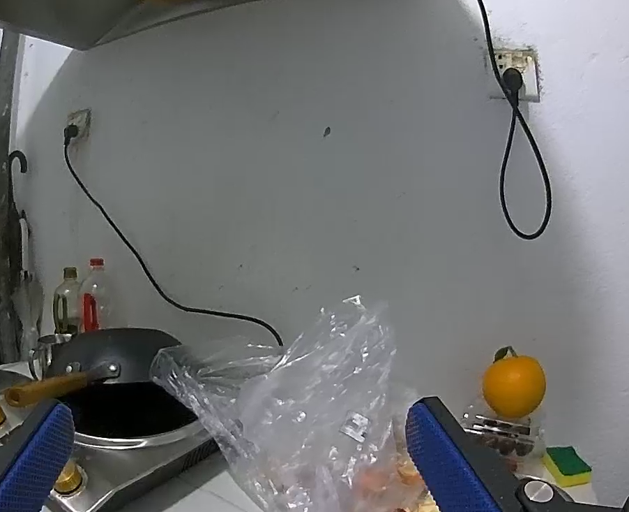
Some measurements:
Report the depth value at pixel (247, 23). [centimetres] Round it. 79 cm
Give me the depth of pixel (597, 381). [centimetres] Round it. 59 cm
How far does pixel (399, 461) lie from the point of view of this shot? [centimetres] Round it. 49 cm
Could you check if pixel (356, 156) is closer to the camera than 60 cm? No
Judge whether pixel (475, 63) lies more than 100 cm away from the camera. No
